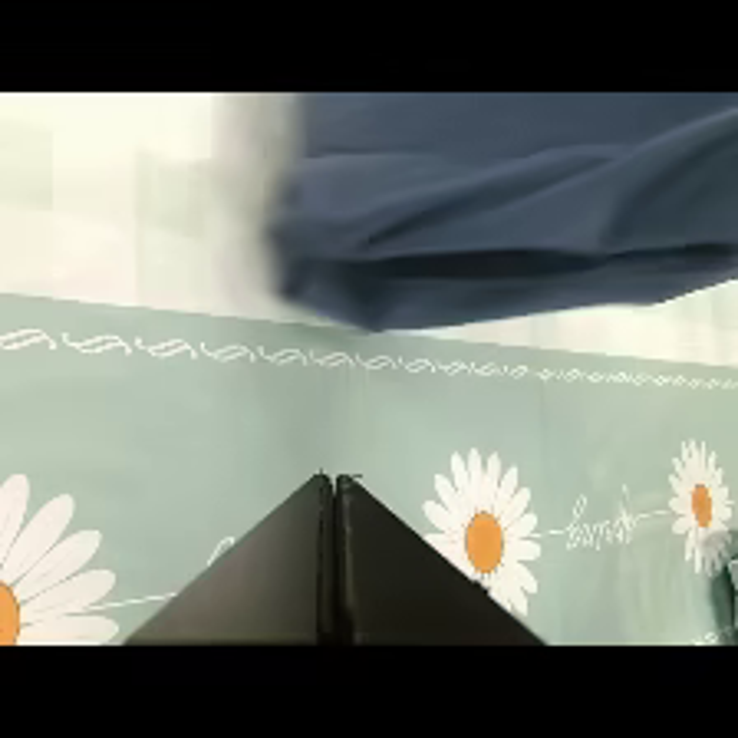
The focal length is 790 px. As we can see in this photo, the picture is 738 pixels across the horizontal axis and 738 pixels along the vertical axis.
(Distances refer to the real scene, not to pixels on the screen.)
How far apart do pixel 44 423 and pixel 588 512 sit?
1.320ft

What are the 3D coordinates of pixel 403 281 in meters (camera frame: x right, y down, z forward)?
(0.035, -0.060, 0.471)

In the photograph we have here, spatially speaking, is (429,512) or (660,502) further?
(660,502)

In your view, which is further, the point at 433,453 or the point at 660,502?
the point at 660,502

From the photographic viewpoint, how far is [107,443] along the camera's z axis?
0.345m

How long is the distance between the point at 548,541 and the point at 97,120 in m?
0.386

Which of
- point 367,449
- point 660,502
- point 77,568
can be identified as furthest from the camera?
point 660,502

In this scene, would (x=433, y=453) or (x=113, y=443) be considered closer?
(x=113, y=443)

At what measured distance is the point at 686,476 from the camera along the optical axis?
0.690 m

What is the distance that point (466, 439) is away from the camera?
504 mm

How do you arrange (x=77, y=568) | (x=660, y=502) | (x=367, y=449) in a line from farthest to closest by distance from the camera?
(x=660, y=502)
(x=367, y=449)
(x=77, y=568)

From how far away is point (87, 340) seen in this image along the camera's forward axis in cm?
34.7

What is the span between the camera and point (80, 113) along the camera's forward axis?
0.361 meters

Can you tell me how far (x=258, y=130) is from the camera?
0.430 meters

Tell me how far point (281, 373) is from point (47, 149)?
0.504ft

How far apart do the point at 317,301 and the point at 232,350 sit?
6.7 centimetres

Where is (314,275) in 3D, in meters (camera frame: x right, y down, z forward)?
(-0.016, -0.060, 0.441)

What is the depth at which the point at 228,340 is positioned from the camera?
397 millimetres

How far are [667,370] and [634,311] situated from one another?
66 mm

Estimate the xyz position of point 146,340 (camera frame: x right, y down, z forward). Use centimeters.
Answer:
(-9.1, -1.9, 36.6)

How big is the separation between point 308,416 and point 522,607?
20.7 cm

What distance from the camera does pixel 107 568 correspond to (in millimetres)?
335

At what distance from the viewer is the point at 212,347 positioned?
1.278ft
